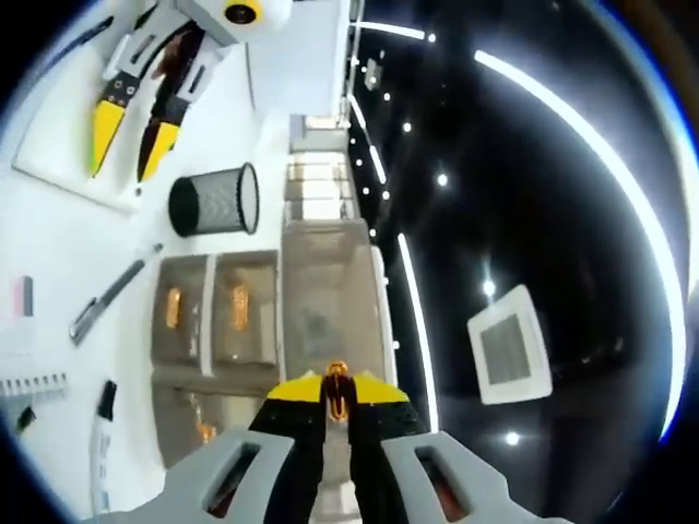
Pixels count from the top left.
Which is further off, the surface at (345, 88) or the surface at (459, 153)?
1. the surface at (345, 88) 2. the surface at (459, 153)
1
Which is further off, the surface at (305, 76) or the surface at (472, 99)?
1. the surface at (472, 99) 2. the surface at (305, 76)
1
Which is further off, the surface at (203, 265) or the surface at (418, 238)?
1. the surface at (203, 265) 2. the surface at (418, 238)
2
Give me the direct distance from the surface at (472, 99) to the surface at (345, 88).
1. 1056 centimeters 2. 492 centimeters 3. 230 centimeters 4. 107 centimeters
2
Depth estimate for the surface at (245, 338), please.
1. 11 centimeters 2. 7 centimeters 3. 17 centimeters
3
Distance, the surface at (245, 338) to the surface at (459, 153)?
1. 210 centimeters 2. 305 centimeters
2
